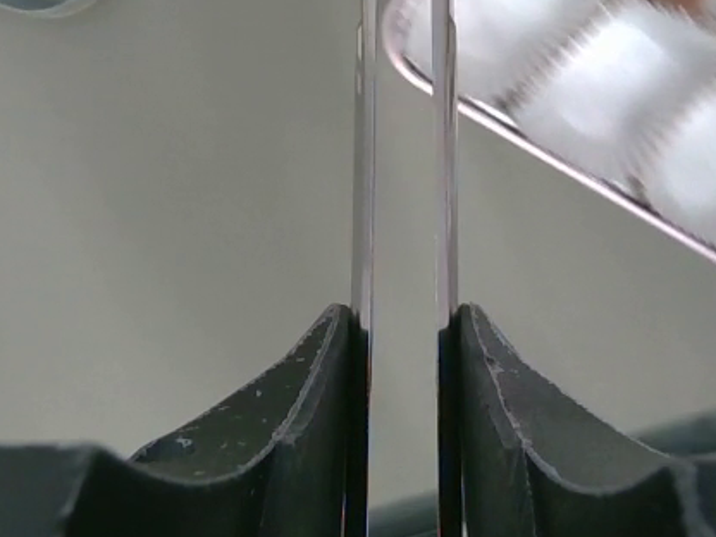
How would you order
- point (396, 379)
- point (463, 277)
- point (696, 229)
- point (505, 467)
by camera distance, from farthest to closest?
point (396, 379), point (463, 277), point (696, 229), point (505, 467)

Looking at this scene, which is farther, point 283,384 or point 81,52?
point 81,52

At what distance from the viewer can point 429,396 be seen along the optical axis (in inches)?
13.58

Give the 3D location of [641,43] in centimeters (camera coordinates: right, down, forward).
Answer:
(11.6, -9.2, 26.2)

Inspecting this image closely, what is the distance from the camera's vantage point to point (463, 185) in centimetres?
30.4

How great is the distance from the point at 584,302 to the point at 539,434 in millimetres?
252

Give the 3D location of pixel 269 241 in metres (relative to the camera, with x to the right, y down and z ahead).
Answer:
(-0.042, -0.013, 0.328)

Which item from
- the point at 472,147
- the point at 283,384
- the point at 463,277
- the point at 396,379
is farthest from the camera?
the point at 396,379

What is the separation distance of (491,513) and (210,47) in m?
0.267

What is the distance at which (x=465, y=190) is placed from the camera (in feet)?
1.001

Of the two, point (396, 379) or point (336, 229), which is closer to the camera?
point (336, 229)

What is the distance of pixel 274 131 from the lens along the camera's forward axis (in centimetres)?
30.9

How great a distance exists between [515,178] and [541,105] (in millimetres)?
38

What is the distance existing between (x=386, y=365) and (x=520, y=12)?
179 millimetres

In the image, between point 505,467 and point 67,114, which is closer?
point 505,467

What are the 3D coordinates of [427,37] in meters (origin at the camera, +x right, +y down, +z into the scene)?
(0.027, -0.089, 0.254)

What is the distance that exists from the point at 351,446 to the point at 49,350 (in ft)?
0.962

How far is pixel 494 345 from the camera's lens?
11.5cm

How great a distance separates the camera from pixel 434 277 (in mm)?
322

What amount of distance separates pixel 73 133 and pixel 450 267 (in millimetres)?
187

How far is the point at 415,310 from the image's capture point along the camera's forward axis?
329mm

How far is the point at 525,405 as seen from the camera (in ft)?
0.291

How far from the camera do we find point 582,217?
30.2 centimetres
